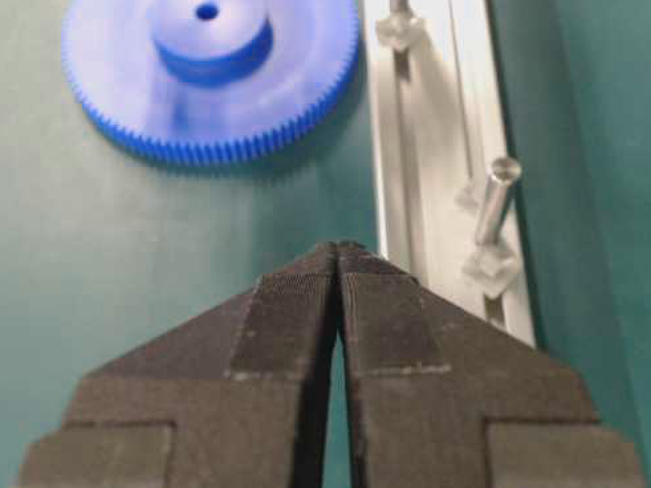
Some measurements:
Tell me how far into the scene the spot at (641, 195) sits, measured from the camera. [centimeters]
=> The camera is 39.9 centimeters from the spot at (641, 195).
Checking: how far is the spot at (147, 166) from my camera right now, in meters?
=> Roughly 0.418 meters.
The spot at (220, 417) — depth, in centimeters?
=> It's roughly 8.6 centimeters from the lens.
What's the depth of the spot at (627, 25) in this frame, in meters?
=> 0.446 meters or so.
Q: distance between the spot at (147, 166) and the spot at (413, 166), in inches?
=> Close to 5.0 inches.
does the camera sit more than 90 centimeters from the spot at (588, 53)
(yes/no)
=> No
